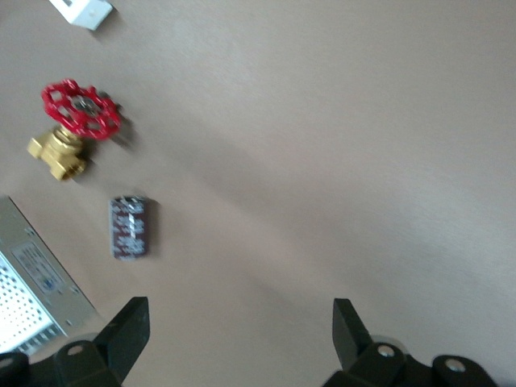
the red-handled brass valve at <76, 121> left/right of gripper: left
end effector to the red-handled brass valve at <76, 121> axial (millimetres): 57
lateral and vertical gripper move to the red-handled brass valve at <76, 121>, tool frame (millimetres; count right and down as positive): (-115, -109)
